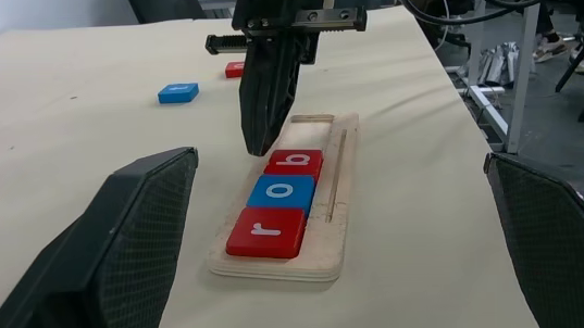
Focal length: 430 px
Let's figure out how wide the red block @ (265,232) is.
3.1 cm
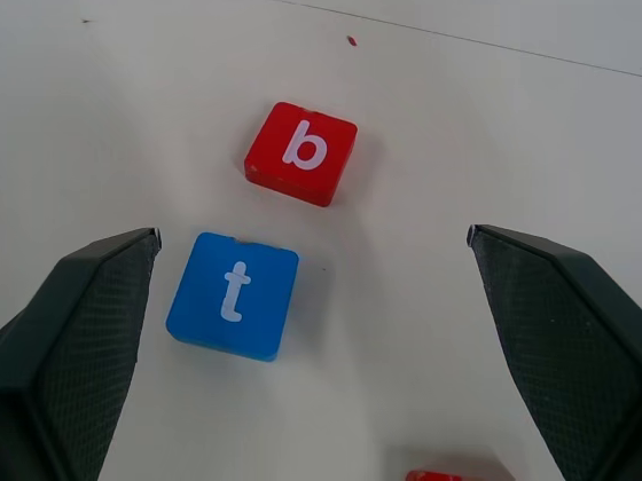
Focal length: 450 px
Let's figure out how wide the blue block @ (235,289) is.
3.2 cm
